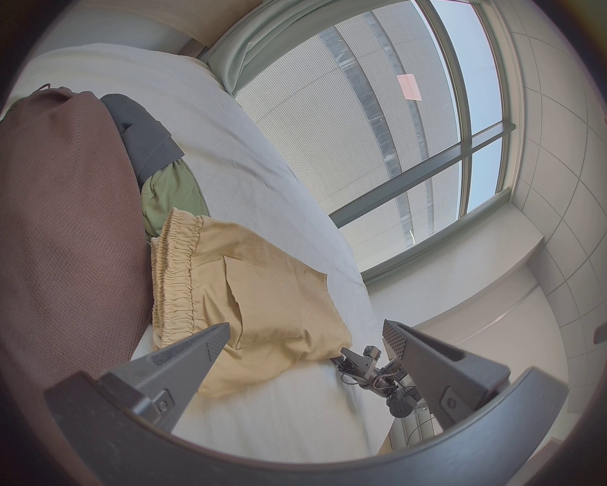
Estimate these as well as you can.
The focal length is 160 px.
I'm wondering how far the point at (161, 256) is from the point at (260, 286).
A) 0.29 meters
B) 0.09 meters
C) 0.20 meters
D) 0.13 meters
D
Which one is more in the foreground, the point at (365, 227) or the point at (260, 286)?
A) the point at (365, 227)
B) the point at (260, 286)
B
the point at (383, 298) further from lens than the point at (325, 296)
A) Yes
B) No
A
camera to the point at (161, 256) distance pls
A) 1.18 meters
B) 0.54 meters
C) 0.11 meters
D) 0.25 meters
C
